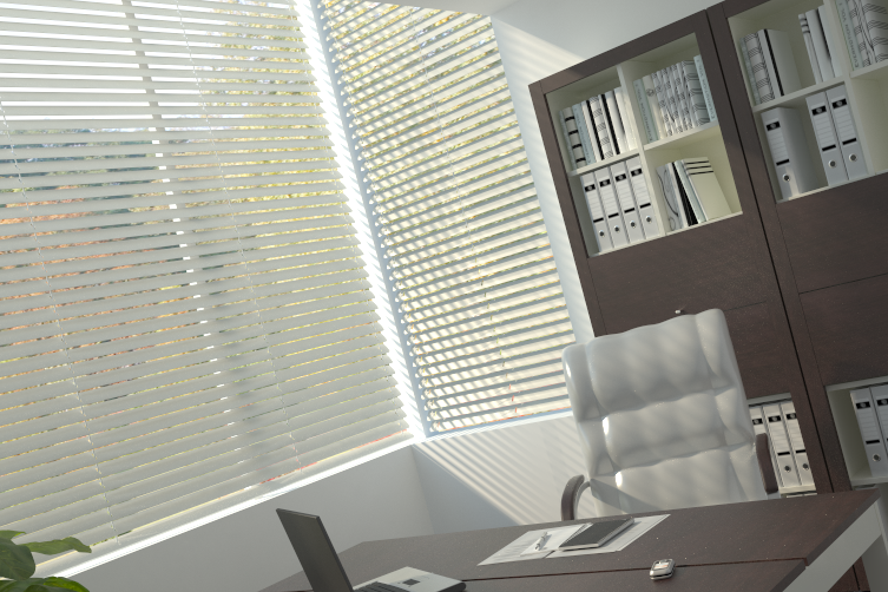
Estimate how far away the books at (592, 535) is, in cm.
274.8
